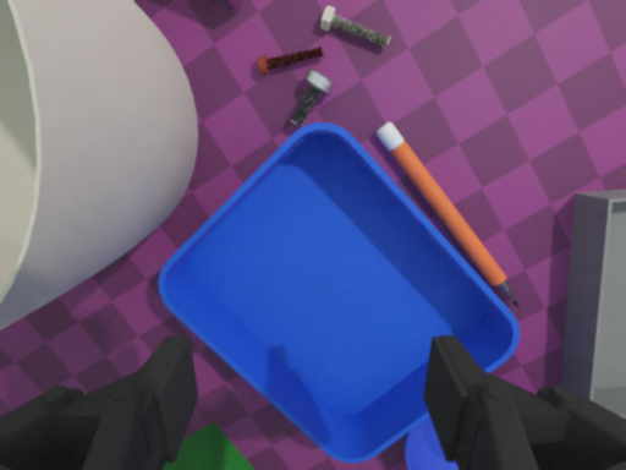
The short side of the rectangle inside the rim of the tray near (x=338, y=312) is 12cm.
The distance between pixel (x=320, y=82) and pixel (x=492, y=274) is 14cm.
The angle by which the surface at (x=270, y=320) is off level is 0 deg.
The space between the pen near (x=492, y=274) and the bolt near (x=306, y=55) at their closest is 5cm.
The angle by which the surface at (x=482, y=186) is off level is 0 deg.
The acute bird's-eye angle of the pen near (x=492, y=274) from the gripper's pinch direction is 50 deg.
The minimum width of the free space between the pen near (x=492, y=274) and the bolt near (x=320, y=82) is 3cm.
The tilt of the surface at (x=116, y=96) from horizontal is 89 deg.
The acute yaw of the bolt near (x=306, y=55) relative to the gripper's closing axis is 12 deg.
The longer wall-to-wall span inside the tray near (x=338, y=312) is 15cm.
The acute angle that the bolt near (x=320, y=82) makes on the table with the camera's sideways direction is 59 deg.
